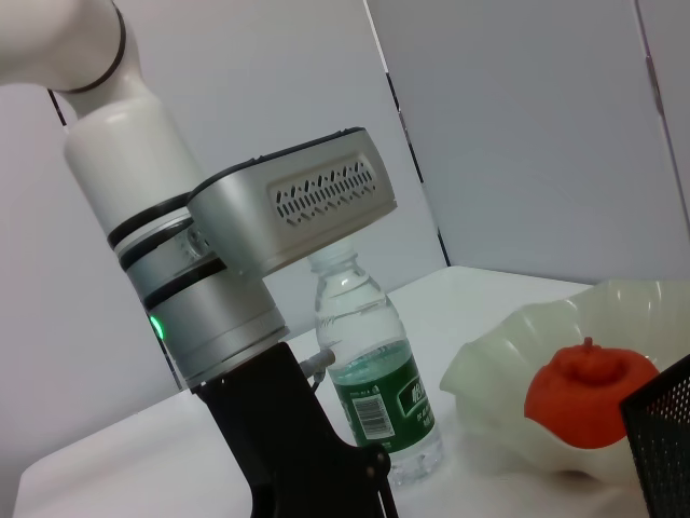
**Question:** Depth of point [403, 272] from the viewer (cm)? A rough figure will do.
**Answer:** From the viewpoint of this photo, point [403, 272] is 93 centimeters away.

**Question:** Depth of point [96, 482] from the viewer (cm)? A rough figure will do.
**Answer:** From the viewpoint of this photo, point [96, 482] is 64 centimeters away.

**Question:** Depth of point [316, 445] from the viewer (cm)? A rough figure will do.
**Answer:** From the viewpoint of this photo, point [316, 445] is 29 centimeters away.

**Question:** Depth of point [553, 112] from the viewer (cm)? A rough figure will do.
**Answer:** From the viewpoint of this photo, point [553, 112] is 65 centimeters away.

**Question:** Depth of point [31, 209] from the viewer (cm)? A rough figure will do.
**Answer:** From the viewpoint of this photo, point [31, 209] is 76 centimeters away.

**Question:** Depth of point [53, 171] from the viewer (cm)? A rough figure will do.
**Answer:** From the viewpoint of this photo, point [53, 171] is 77 centimeters away.

